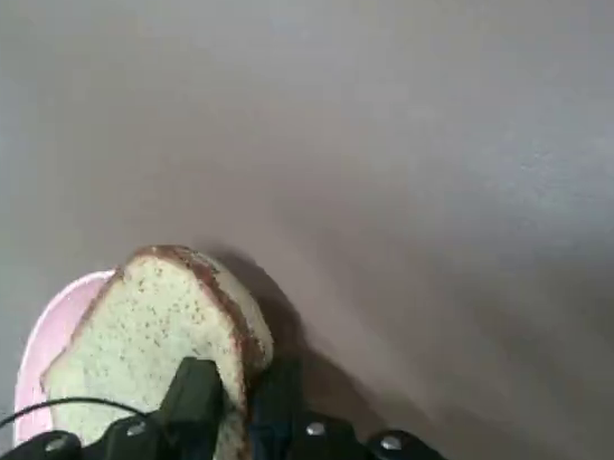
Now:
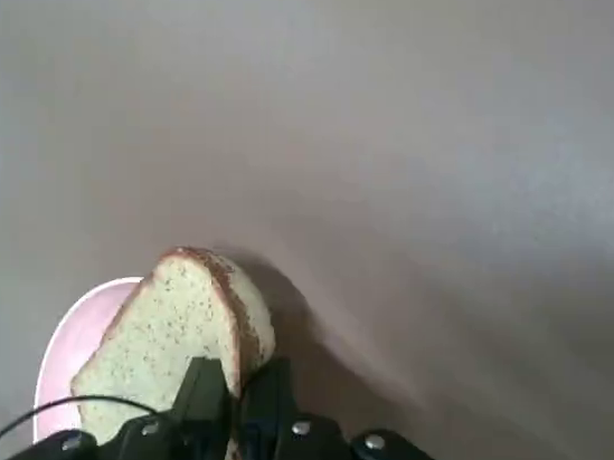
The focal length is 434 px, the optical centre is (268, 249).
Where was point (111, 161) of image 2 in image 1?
[100, 152]
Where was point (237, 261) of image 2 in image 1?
[224, 262]
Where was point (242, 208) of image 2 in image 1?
[231, 201]
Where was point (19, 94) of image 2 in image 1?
[12, 85]
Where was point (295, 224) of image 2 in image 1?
[287, 219]
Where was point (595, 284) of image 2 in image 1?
out of view
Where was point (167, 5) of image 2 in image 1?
out of view
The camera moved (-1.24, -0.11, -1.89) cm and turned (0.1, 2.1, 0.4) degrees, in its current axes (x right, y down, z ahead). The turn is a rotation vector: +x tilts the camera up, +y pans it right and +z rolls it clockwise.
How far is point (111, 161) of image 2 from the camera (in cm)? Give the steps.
Match in image 1: (100, 152)
Lens distortion: small
With the camera's turn undone = (100, 152) rotated by (-0.1, -2.1, -0.4) degrees = (81, 153)
Parallax in x = 81 - 111 = -30 px
Pixels from centre = 81 - 268 = -187 px
Depth = (focal length * move right - pixels from centre * move ahead) / parallax = (434 * (-1.24) - (-187) * (-1.89)) / (-30) = (-538.16 - 353.43) / (-30) = -891.59 / (-30) = 29.7 cm
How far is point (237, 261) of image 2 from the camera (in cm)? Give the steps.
Match in image 1: (224, 262)
Lens distortion: small
With the camera's turn undone = (224, 262) rotated by (-0.1, -2.1, -0.4) degrees = (208, 263)
Parallax in x = 208 - 237 = -29 px
Pixels from centre = 208 - 268 = -60 px
Depth = (focal length * move right - pixels from centre * move ahead) / parallax = (434 * (-1.24) - (-60) * (-1.89)) / (-29) = (-538.16 - 113.4) / (-29) = -651.56 / (-29) = 22.5 cm
